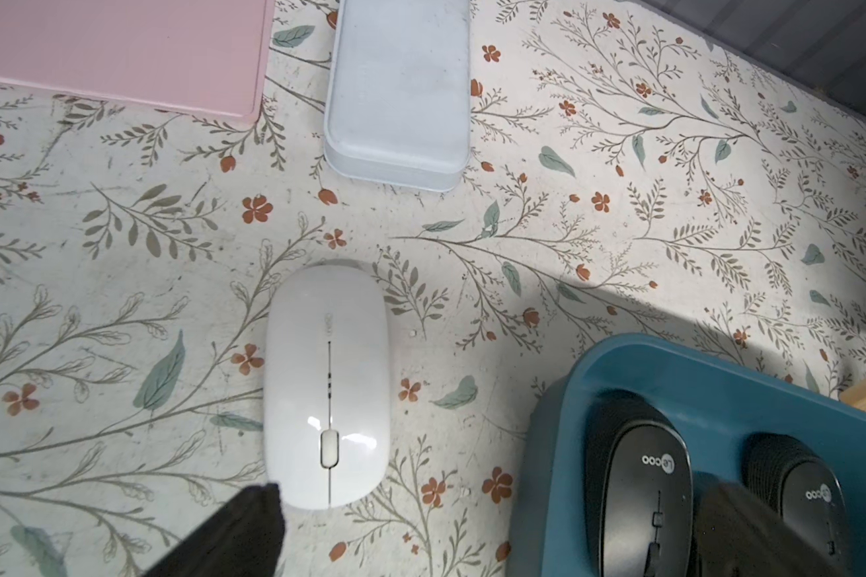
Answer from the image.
Sighting down the gripper, is the slim white mouse located at (328, 384) within 4 centimeters of that line?
Options: No | Yes

No

How much left-right adjustment before the fingers are lined up with the dark teal storage box located at (720, 401)?
Options: right 14.4 centimeters | left 14.4 centimeters

right 14.4 centimeters

What lateral offset do the fingertips have to make up to be aligned with the black mouse located at (637, 487)?
Options: right 8.1 centimeters | left 8.1 centimeters

right 8.1 centimeters

